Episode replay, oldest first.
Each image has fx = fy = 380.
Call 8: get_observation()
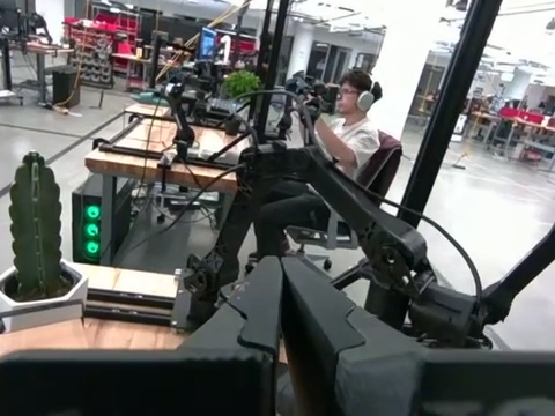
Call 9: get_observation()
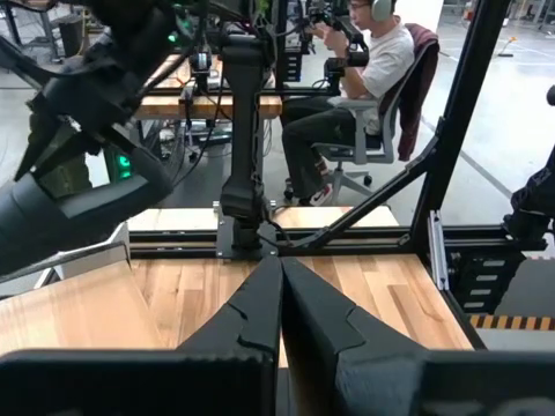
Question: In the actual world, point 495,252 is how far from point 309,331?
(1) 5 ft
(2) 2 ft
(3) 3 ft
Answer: 3

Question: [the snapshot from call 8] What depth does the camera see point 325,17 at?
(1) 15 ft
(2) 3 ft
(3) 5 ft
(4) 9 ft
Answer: 1

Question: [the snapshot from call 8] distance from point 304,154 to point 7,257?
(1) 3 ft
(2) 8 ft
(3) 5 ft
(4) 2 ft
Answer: 2

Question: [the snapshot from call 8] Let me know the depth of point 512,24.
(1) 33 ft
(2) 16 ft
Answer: 2

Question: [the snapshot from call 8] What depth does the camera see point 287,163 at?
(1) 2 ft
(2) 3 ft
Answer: 1

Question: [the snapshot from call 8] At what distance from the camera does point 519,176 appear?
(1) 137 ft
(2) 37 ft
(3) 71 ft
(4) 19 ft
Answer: 4

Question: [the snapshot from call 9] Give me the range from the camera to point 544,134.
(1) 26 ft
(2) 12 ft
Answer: 2

